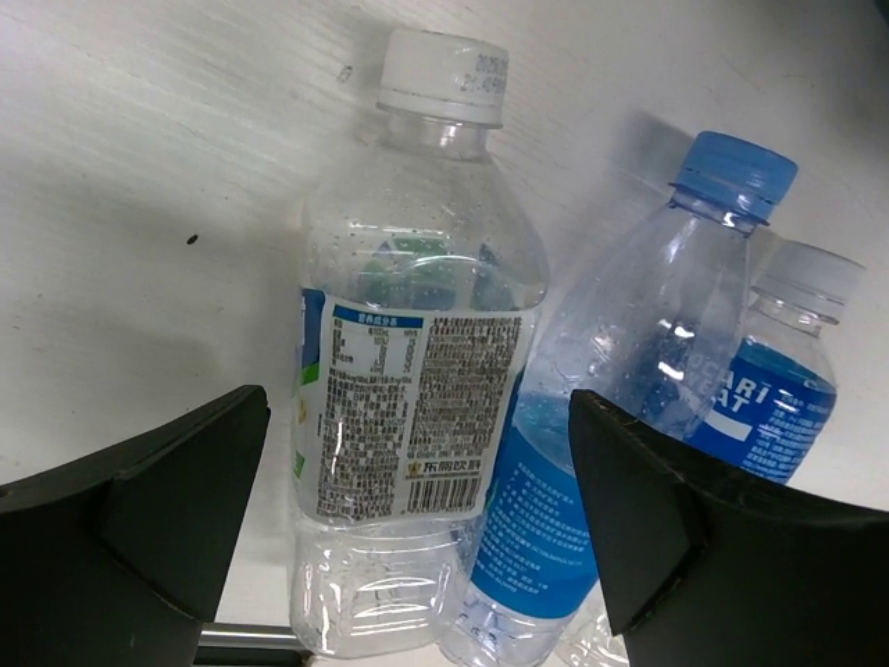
[request] Looking down the gripper's axis, how far ahead of the tips is the blue-labelled bottle near [773, 406], in centimetres? Just the number.
[reply] 2.5
[request] How far is the fingertip position from the blue label near [535, 566], in centimetres? Just the number.
[reply] 9.3
[request] Please report the left/right offset of the blue-labelled bottle near [773, 406] from the gripper. Give it in centimetres.
[reply] right by 12.9
